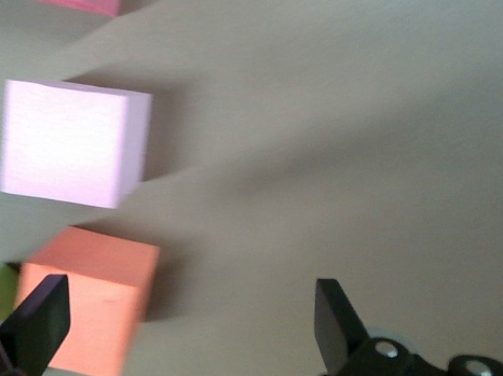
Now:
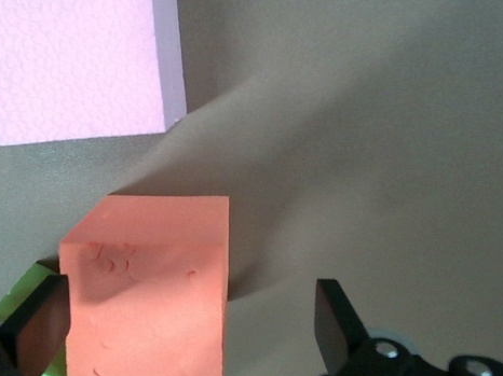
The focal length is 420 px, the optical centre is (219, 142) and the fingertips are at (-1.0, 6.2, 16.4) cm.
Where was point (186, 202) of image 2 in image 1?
[124, 244]
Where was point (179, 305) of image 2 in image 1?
[98, 321]
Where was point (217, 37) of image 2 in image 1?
[174, 134]
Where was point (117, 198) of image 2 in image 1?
[74, 230]
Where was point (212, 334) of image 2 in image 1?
[116, 345]
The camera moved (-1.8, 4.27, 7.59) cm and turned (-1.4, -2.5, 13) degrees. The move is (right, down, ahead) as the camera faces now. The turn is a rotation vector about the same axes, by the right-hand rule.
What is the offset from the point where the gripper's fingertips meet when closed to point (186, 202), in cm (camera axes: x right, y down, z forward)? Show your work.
Match in image 1: (124, 244)
Lens distortion: small
Corrected for the turn = (124, 244) rotated by (1.4, 2.5, -13) degrees = (167, 249)
Disparity in y = 249 - 202 = 47 px
Pixels from centre = 249 - 142 = 107 px
Depth = (focal length · move down - pixels from centre · move ahead) / disparity = (420 · 4.27 - 107 · 7.59) / 47 = (1793.4 - 812.13) / 47 = 981.27 / 47 = 20.9 cm
Right of the camera = (x - centre x) · depth / focal length = (186 - 219) · 20.9 / 420 = -1.6 cm
Down from the camera = (y - centre y) · depth / focal length = (202 - 142) · 20.9 / 420 = 3.0 cm
Offset = (right, down, depth) - fingertips = (-1.6, 3.0, 20.9) - (-1.0, 6.2, 16.4) = (-0.6, -3.2, 4.5) cm
Between the fingers? no
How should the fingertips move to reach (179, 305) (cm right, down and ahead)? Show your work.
Match in image 1: (98, 321)
Lens distortion: small
Corrected for the turn = (98, 321) rotated by (1.4, 2.5, -13) degrees = (160, 328)
Disparity in y = 328 - 305 = 23 px
Pixels from centre = 328 - 142 = 186 px
Depth = (focal length · move down - pixels from centre · move ahead) / disparity = (420 · 4.27 - 186 · 7.59) / 23 = (1793.4 - 1411.74) / 23 = 381.66 / 23 = 16.6 cm
Right of the camera = (x - centre x) · depth / focal length = (179 - 219) · 16.6 / 420 = -1.6 cm
Down from the camera = (y - centre y) · depth / focal length = (305 - 142) · 16.6 / 420 = 6.4 cm
Offset = (right, down, depth) - fingertips = (-1.6, 6.4, 16.6) - (-1.0, 6.2, 16.4) = (-0.6, 0.2, 0.2) cm
Between the fingers? yes
